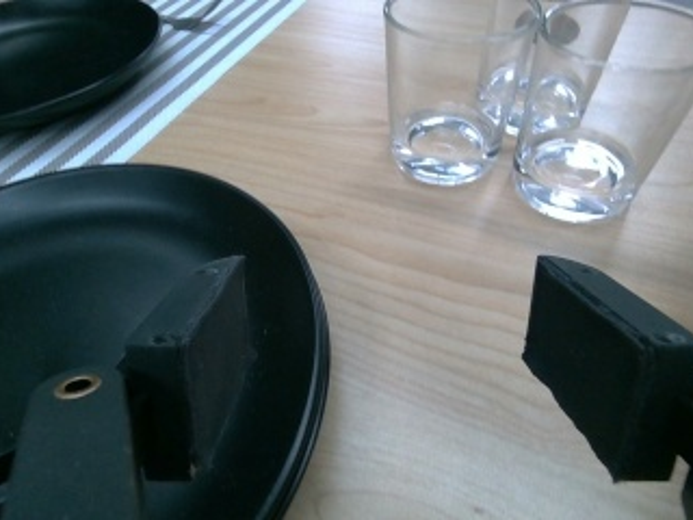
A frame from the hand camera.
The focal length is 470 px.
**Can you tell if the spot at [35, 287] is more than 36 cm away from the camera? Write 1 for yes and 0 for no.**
0

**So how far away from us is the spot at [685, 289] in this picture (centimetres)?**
The spot at [685, 289] sits about 21.0 cm away.

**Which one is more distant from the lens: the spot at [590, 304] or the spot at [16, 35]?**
It's the spot at [16, 35].

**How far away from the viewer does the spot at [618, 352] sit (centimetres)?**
Somewhere near 6.9 cm.

